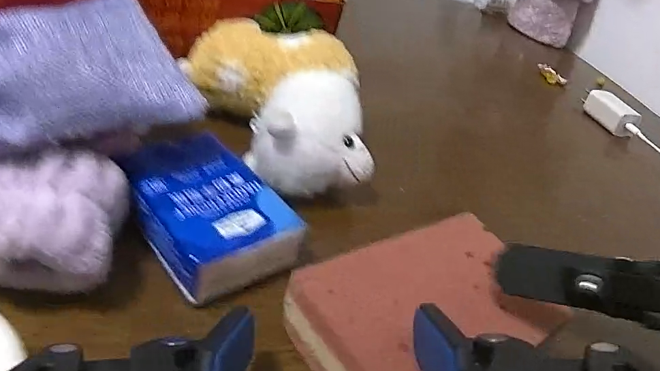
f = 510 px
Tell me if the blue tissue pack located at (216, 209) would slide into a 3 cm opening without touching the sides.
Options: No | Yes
No
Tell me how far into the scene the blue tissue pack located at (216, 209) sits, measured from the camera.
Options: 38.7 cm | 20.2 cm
20.2 cm
